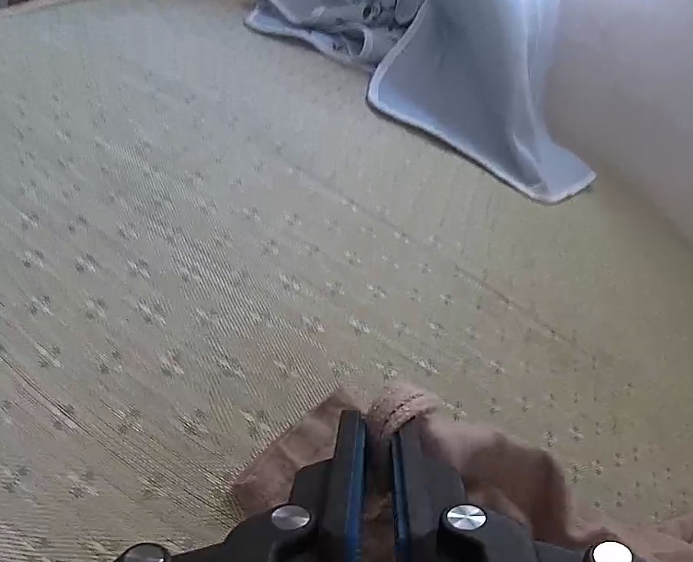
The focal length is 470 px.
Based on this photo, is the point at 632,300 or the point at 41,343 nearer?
the point at 41,343

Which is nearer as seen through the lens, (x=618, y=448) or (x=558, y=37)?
(x=618, y=448)

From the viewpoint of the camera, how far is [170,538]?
202 mm

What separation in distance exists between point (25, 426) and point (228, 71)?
1.671 feet

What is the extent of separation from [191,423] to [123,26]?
23.19 inches

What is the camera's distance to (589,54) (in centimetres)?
103.0

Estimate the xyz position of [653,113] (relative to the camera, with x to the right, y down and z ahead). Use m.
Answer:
(0.833, -0.474, 1.036)

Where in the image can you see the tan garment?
(504, 461)

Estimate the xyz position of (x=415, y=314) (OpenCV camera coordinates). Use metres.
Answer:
(0.057, 0.028, 0.390)

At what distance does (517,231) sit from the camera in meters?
0.59

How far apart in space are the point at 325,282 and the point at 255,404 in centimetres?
12.9

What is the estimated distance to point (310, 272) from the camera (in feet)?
1.24

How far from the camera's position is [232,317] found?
0.32 meters

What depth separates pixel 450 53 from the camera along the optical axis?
0.80m

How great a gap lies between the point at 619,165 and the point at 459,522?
136.4cm

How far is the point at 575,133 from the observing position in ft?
3.79

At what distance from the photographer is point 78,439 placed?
0.702 feet

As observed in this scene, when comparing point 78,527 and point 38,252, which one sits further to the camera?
point 38,252
